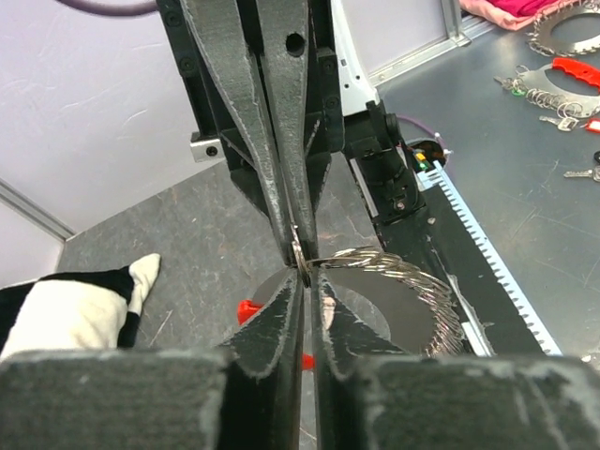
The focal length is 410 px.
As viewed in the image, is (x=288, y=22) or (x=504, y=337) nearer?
(x=288, y=22)

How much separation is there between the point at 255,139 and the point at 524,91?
64.5 centimetres

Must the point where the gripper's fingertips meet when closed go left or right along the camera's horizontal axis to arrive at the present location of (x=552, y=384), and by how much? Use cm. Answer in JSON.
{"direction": "right", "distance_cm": 1.8}

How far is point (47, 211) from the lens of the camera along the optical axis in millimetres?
985

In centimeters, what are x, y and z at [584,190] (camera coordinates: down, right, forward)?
(-4.4, 36.2, 50.0)

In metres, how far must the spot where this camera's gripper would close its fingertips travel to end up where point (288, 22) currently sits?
0.095

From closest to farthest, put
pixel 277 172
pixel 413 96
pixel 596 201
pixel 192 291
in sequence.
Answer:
pixel 277 172
pixel 596 201
pixel 192 291
pixel 413 96

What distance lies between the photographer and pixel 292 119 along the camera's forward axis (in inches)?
5.87

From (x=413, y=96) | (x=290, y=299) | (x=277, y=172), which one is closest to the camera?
(x=290, y=299)

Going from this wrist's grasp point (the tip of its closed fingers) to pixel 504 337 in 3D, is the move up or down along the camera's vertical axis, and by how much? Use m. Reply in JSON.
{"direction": "down", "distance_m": 0.106}

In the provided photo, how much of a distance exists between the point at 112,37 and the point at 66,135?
0.245 meters

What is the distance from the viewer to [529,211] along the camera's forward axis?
0.518 metres

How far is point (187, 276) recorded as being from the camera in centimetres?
72.9

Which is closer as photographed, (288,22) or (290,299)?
(290,299)

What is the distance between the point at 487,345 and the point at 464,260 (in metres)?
0.115

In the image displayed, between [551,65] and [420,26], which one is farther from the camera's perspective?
[420,26]

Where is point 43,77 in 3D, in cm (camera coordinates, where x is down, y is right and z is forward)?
(-27.8, -48.2, 77.1)

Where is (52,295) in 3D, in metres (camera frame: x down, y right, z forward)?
(0.106, -0.369, 0.613)

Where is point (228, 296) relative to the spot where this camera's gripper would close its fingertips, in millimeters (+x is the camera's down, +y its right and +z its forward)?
(97, -118, 509)

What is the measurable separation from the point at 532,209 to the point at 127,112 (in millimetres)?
765

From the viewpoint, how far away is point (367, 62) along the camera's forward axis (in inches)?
33.16

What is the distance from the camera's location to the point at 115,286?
26.91 inches

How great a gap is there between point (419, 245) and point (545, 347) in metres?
0.198

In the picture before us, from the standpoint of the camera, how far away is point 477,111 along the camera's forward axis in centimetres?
66.4

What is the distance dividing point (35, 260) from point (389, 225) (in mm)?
810

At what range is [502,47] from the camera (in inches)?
28.91

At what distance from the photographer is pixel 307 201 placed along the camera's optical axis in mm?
146
